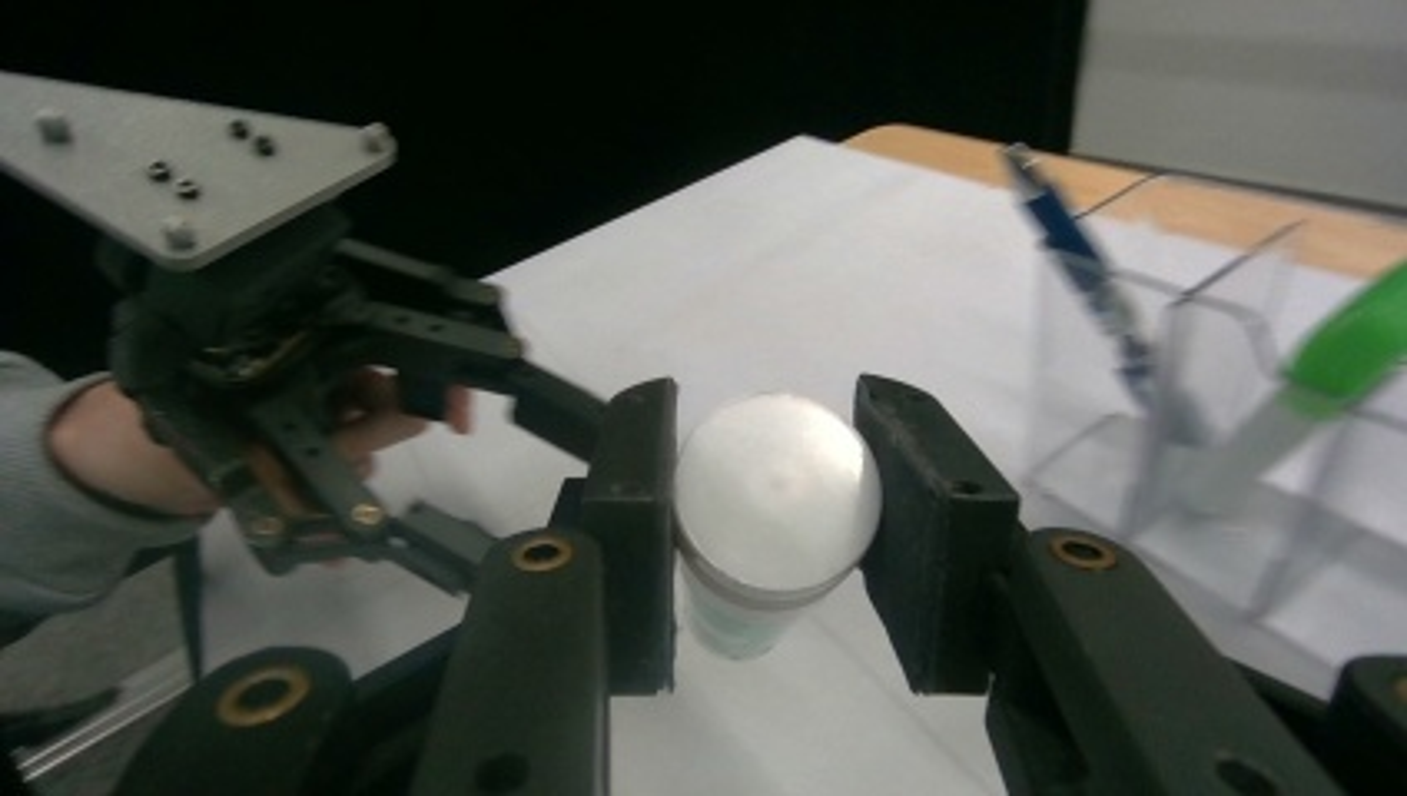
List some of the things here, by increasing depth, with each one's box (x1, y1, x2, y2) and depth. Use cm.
- green marker: [1181, 259, 1407, 514]; 15.8 cm
- clear acrylic holder: [1025, 176, 1407, 663]; 18.6 cm
- blue pen: [1002, 143, 1155, 411]; 21.0 cm

